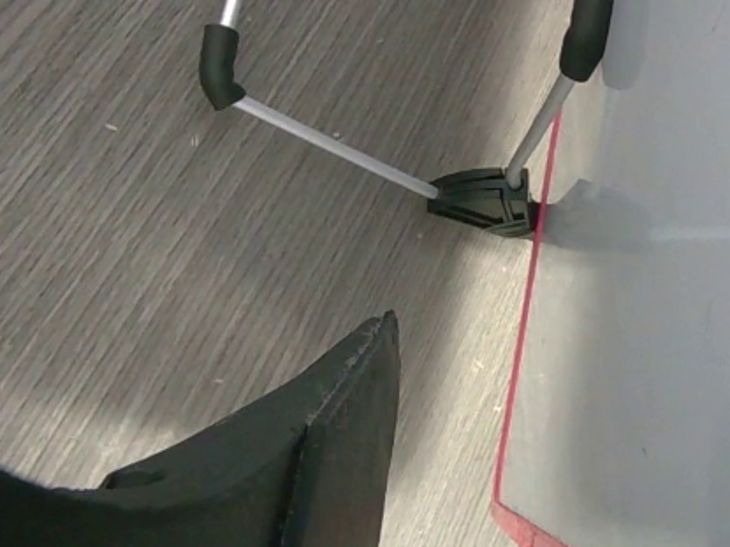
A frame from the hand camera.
Input: The point at (481, 6) and the point at (676, 30): which one is nearer to the camera?
Output: When the point at (481, 6) and the point at (676, 30) are compared by distance to the camera, the closer is the point at (676, 30).
Input: Give me the range from the camera to the point at (546, 48).
Output: The point at (546, 48) appears at a camera distance of 13.8 in.
Input: From where this photo was taken, how far away is the point at (88, 236)?
Output: From the lens, the point at (88, 236) is about 9.4 in away.
Input: Quick one: depth of the point at (29, 167)?
Output: Measured from the camera, the point at (29, 167) is 9.1 in away.
Input: Please report the distance between the lens and the point at (227, 146).
Output: Relative to the camera, the point at (227, 146) sits at a depth of 10.3 in.
Input: How far into the scene is the point at (241, 523), counting from the camera?
Output: The point at (241, 523) sits 2.5 in from the camera.
Input: how far between the point at (481, 6) and the point at (88, 236)
Output: The real-world distance between the point at (481, 6) and the point at (88, 236) is approximately 7.5 in.
